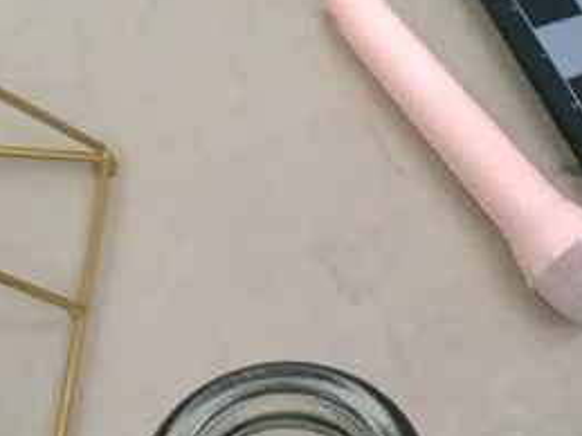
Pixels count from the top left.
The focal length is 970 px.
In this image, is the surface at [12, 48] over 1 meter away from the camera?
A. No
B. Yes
A
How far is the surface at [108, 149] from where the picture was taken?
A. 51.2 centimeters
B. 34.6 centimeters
A
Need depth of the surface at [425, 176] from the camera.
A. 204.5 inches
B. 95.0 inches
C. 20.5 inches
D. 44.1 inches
C
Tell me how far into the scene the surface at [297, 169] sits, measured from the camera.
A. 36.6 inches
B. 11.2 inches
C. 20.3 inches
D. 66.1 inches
C
